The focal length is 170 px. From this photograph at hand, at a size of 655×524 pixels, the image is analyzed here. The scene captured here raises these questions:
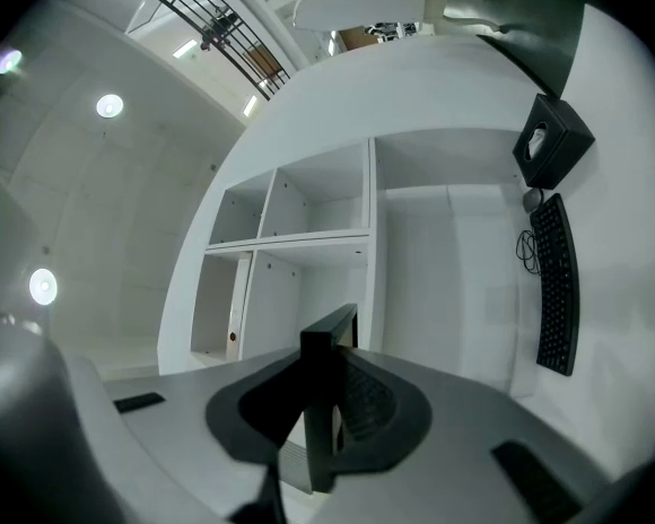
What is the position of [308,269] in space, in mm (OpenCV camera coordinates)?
(-72, 28, 653)

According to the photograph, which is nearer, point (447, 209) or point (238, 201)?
point (447, 209)

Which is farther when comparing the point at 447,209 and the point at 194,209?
the point at 194,209

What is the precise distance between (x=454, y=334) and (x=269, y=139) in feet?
5.227

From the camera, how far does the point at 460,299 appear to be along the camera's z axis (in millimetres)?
452

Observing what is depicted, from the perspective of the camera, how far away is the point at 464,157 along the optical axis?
0.381 metres

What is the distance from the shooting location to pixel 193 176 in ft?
10.692

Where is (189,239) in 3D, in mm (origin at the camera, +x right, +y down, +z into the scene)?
(-1276, -208, 1307)

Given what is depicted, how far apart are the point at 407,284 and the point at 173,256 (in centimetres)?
456.6

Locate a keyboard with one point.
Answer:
[556, 286]

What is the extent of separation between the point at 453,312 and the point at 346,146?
58.6 centimetres

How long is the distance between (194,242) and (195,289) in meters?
0.950

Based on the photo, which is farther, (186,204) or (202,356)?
(186,204)

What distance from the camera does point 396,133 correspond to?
0.369m

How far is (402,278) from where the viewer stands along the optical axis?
54.2 cm

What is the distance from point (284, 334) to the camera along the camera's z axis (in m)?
0.551

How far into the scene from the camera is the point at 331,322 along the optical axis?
0.109 meters

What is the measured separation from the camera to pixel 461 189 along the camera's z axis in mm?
517
